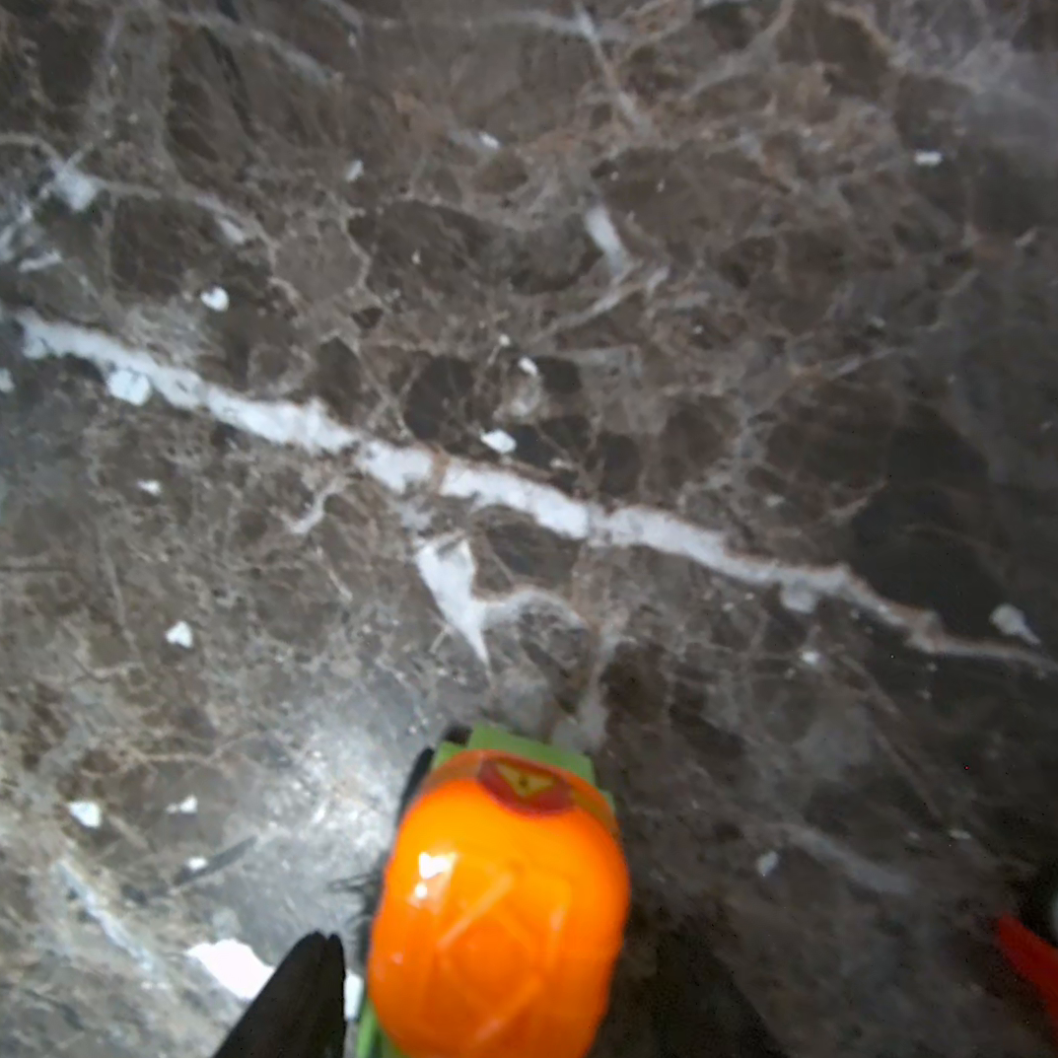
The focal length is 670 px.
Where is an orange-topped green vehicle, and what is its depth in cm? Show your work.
Pixel: (499, 936)
Endpoints: (373, 914), (614, 971)
Size in the image = √((614 - 373)² + (971 - 914)²) = 248 px
Actual size ≈ 2.5 cm
Distance from the camera = focal length × actual size / size in the image = 670 × 2.5 / 248 = 6.8 cm
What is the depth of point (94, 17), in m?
0.120
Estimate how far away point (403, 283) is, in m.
0.108
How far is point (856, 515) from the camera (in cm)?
9.6
